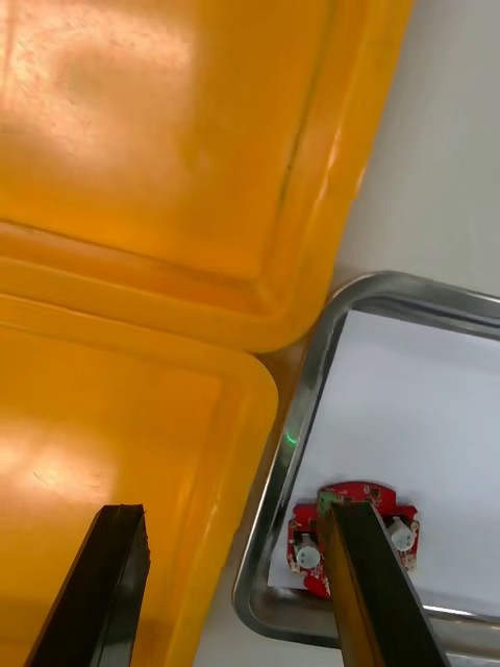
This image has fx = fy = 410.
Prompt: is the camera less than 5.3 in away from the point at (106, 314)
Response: no

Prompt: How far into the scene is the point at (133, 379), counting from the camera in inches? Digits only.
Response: 9.8

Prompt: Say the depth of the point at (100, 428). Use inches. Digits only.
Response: 10.1

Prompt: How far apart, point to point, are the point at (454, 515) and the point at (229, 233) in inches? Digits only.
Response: 9.9

